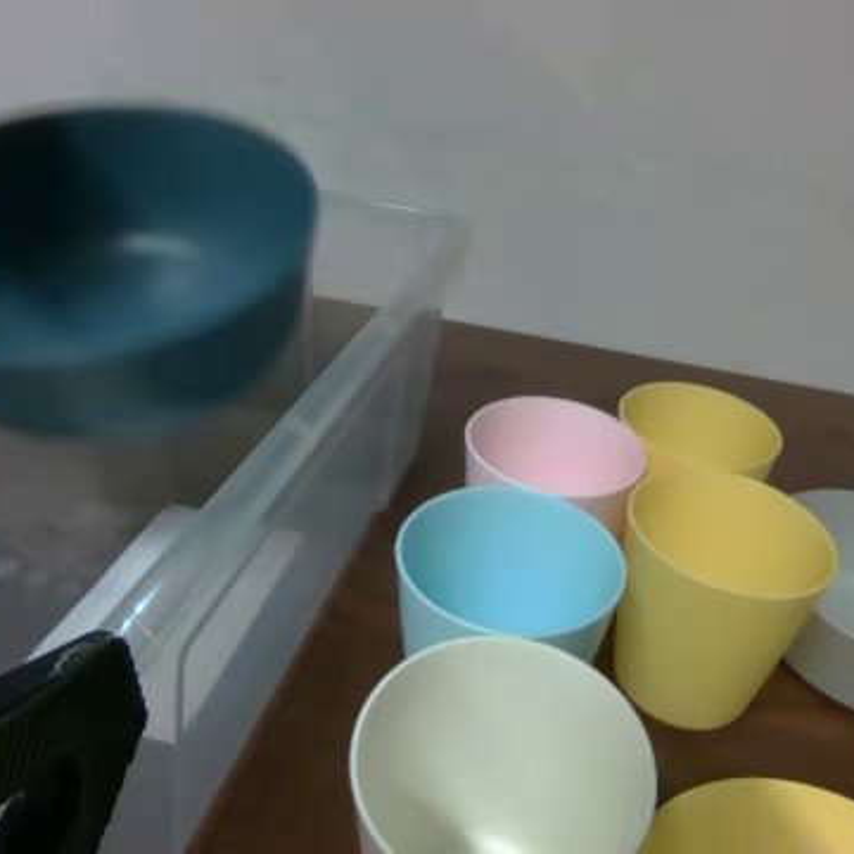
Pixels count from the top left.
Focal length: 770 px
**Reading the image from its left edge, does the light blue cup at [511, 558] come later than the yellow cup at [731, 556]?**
no

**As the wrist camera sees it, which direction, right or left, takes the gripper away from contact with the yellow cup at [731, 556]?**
left

